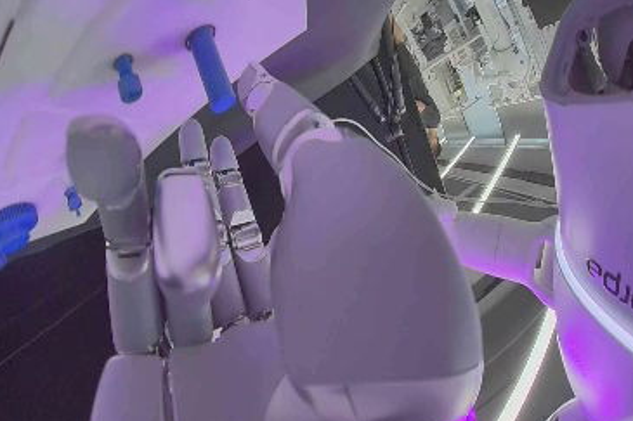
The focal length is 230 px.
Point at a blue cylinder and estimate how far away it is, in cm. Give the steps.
Pixel: (202, 42)
Endpoints: (197, 27), (223, 112)
Apparent size = √((223 - 197)² + (112 - 27)²) = 89 px
Actual size ≈ 4.8 cm
Depth = focal length × actual size / apparent size = 230 × 4.8 / 89 = 12.4 cm
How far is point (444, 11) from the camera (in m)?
2.620
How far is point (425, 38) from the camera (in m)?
2.861
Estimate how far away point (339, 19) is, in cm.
25.4
